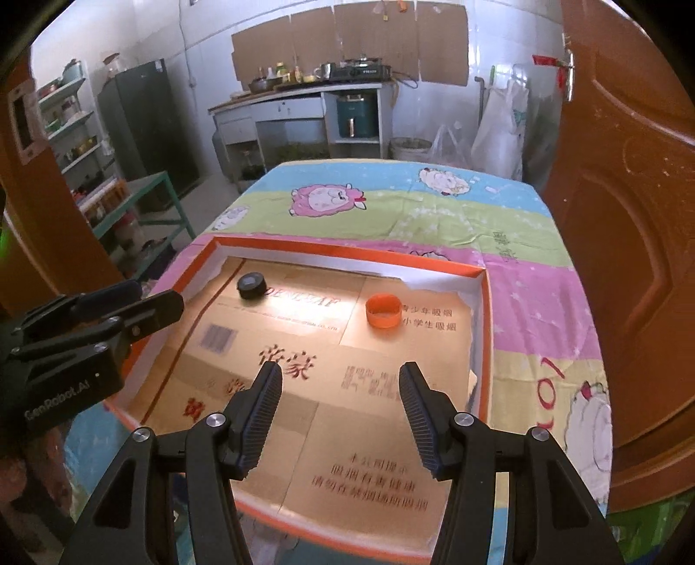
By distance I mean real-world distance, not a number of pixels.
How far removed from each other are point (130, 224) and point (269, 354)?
6.484ft

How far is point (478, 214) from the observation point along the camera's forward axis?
1.083 ft

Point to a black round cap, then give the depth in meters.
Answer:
(252, 285), 0.255 meters

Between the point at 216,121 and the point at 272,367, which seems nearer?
the point at 272,367

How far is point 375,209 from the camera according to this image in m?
0.351

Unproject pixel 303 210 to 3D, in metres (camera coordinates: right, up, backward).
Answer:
(-0.057, 0.127, -0.374)

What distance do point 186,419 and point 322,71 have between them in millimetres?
2081

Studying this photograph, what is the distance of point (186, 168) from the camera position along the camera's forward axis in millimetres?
2149

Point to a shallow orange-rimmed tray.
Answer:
[348,252]

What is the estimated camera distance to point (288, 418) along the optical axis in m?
0.178

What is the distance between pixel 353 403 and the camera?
0.588 feet

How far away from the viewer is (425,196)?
365mm

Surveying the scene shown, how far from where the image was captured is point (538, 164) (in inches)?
38.50

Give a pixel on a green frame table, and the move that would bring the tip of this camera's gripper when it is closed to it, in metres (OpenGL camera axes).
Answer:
(147,184), offset (-1.052, 0.648, -0.942)

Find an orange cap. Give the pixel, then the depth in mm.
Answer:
(383, 312), 223 mm

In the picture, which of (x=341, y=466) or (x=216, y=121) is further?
(x=216, y=121)

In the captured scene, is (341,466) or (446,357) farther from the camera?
(446,357)

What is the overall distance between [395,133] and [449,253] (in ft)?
5.767

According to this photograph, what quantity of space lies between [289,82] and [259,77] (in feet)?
1.561

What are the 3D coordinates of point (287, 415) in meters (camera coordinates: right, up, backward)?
(-0.040, -0.086, -0.179)

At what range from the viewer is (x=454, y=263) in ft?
0.724
